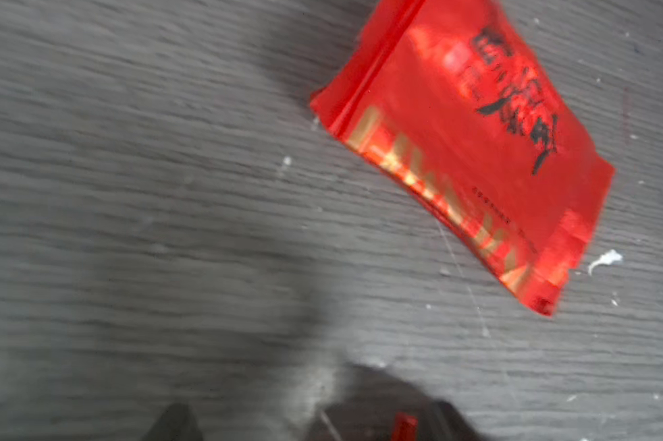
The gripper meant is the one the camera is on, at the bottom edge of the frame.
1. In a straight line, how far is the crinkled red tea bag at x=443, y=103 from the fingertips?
75 millimetres.
